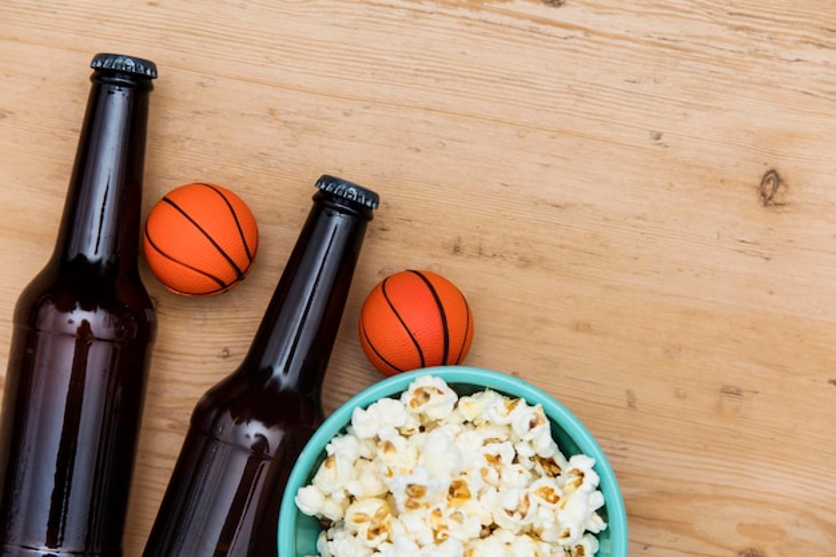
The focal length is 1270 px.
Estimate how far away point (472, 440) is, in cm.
55.2
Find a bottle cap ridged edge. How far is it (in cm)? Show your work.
Position in the image: (124, 64)
Edge pixels: (92, 59), (155, 70)
Apparent span = √((155 − 92)² + (70 − 59)²) = 64 px
True span ≈ 2.9 cm
Depth = focal length × true span / apparent span = 1270 × 2.9 / 64 = 57.5 cm
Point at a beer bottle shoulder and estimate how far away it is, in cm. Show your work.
Position in the image: (86, 307)
Edge pixels: (19, 298), (155, 317)
Apparent span = √((155 − 19)² + (317 − 298)²) = 137 px
True span ≈ 6.3 cm
Depth = focal length × true span / apparent span = 1270 × 6.3 / 137 = 58.4 cm
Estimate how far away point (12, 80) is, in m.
0.625
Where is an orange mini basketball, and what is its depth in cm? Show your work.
Position in the image: (415, 322)
Edge pixels: (359, 330), (472, 315)
Apparent span = √((472 − 359)² + (330 − 315)²) = 114 px
True span ≈ 5.2 cm
Depth = focal length × true span / apparent span = 1270 × 5.2 / 114 = 57.9 cm
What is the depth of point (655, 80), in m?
0.628
